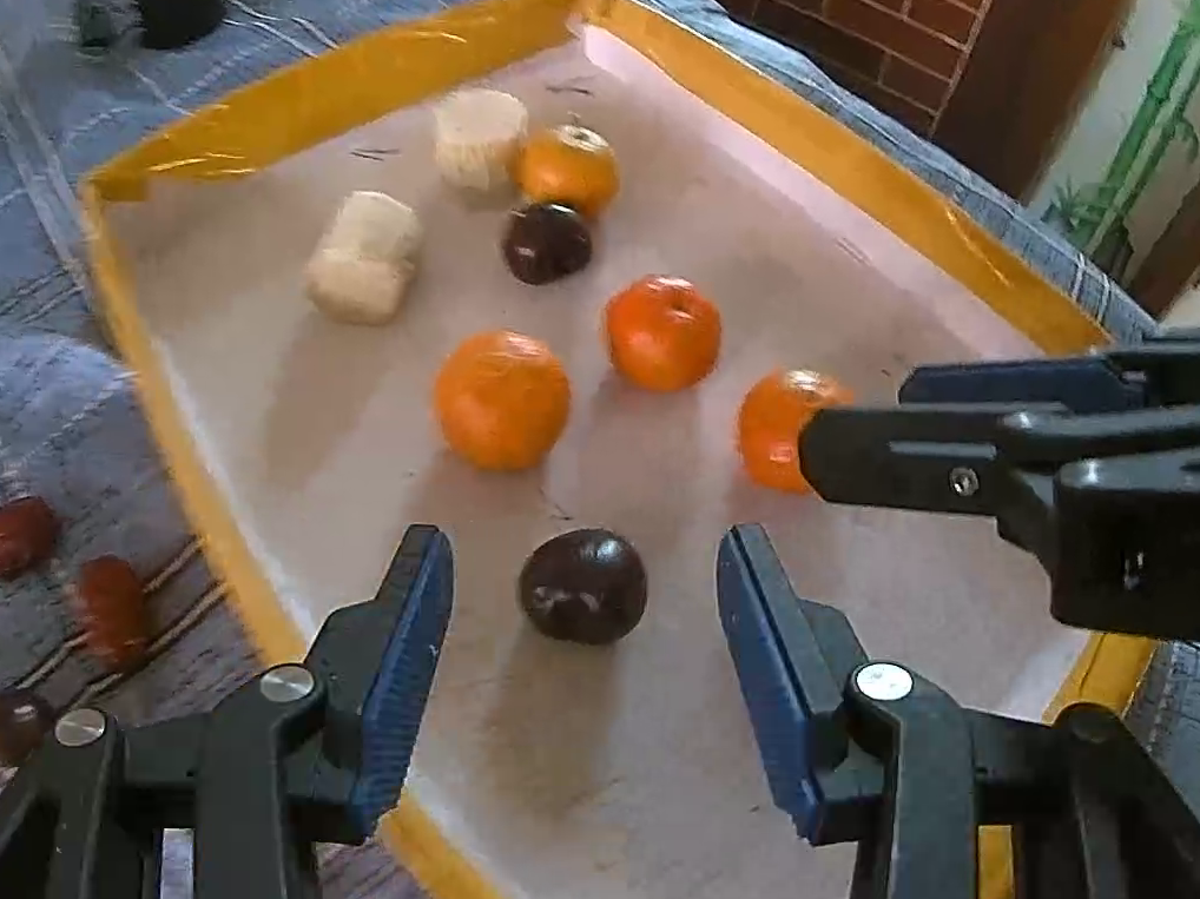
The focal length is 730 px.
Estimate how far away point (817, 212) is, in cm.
26.8
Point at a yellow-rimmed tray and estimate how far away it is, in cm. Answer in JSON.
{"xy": [202, 139], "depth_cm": 22.8}
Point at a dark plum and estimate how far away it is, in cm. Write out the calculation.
Position in the image: (581, 583)
Opposite edges: (518, 587), (647, 587)
Apparent size = 647 - 518 = 129 px
True size ≈ 3.0 cm
Distance from the camera = focal length × true size / apparent size = 730 × 3.0 / 129 = 17.0 cm
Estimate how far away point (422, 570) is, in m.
0.104
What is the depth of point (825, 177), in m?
0.256
